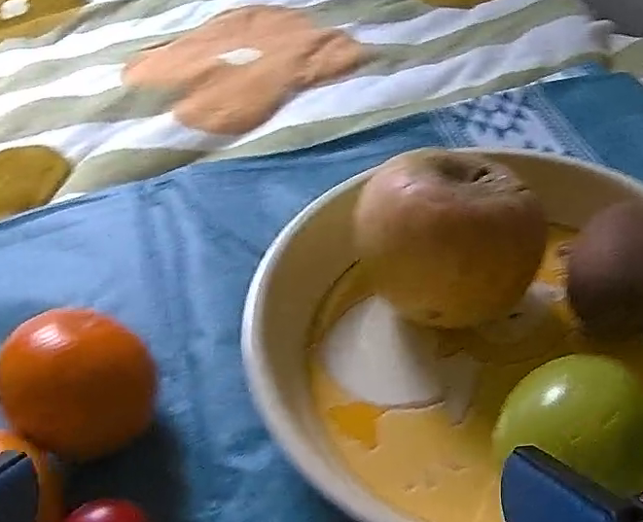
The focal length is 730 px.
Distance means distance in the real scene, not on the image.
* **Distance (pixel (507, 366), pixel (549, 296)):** 0.04 m
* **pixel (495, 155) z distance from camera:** 0.33 m
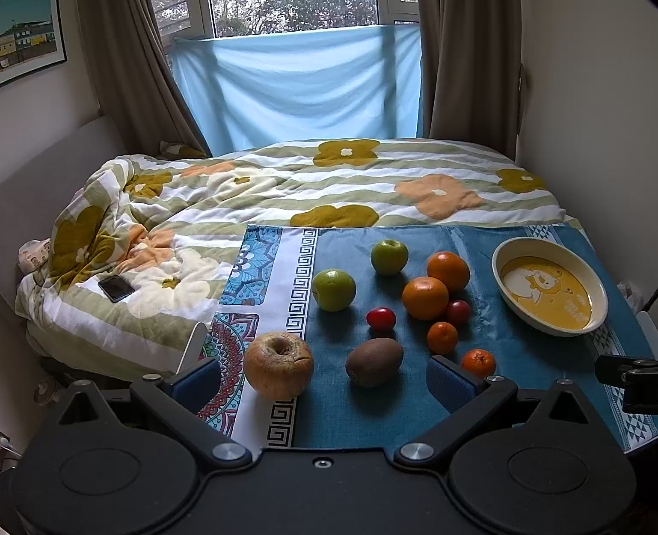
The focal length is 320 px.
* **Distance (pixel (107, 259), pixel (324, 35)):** 1.40 m
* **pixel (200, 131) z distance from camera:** 1.57 m
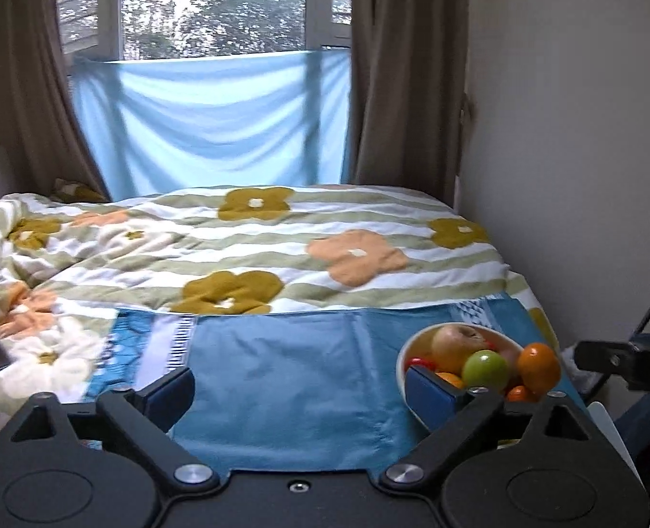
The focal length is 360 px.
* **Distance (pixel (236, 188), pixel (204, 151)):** 0.36 m
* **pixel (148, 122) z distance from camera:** 1.42 m
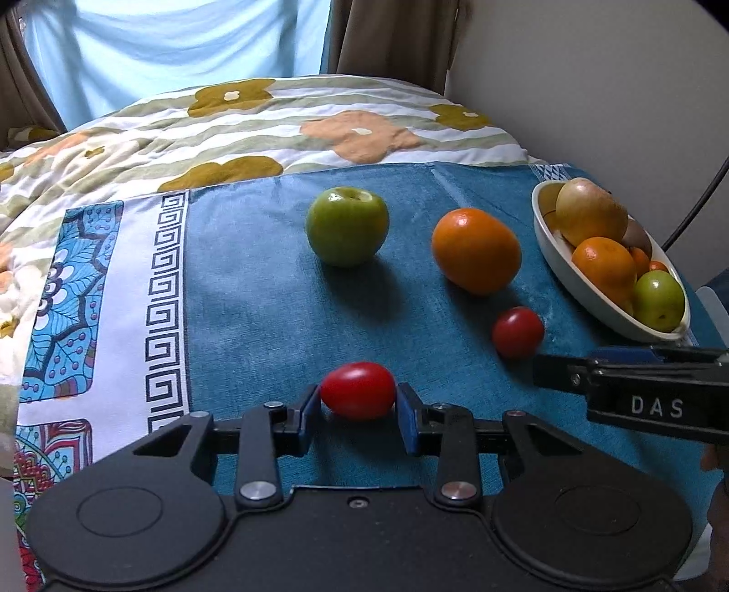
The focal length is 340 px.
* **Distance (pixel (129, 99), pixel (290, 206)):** 1.37 m
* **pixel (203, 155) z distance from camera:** 0.63 m
